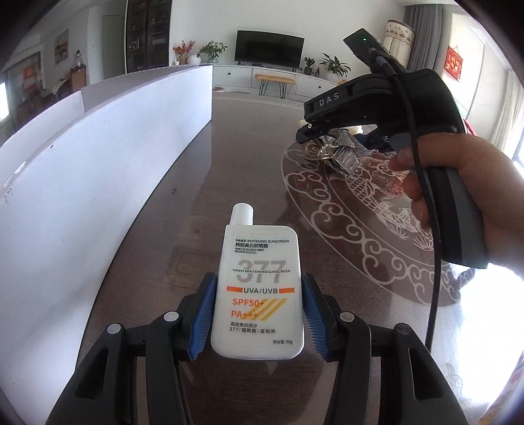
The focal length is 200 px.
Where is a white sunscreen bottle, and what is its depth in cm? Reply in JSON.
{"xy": [257, 320], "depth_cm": 8.8}
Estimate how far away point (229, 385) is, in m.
0.09
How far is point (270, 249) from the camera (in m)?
0.12
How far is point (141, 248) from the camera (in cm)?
13.5
